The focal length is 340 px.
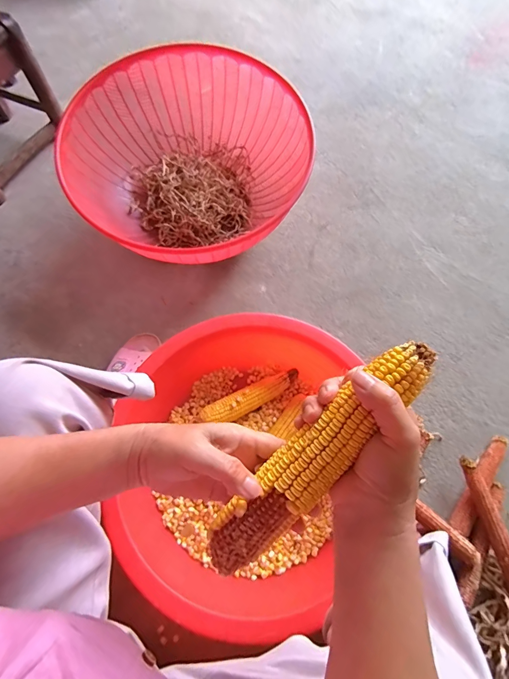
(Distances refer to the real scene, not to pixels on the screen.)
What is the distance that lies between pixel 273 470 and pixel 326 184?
0.977 meters

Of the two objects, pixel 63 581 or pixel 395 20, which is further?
pixel 395 20

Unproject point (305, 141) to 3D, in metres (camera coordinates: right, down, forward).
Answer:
(0.124, -0.481, 0.829)

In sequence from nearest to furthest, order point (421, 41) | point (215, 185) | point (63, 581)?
point (63, 581) → point (215, 185) → point (421, 41)

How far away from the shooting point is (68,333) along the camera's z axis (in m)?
0.824

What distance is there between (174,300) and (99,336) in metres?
0.197

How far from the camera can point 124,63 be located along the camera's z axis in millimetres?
856

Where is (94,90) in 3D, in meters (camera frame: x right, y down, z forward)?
(-0.392, -0.610, 0.837)

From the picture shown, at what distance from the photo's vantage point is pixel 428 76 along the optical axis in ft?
4.004

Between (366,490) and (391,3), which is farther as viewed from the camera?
(391,3)

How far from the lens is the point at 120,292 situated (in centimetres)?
85.9

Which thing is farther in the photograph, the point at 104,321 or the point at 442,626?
the point at 104,321

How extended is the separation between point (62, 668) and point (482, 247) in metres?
1.132

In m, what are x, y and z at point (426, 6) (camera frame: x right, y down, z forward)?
(0.708, -1.365, 1.401)

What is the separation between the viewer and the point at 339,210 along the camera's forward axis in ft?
3.262

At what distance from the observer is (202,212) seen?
0.894 meters

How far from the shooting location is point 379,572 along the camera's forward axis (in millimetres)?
224

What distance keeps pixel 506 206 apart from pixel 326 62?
0.835 m

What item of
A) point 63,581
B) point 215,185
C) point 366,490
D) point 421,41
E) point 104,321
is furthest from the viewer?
point 421,41

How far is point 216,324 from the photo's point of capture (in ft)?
2.217

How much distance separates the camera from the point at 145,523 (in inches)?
25.31

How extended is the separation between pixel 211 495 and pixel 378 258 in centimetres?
81.3

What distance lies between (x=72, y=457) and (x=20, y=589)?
0.584 feet
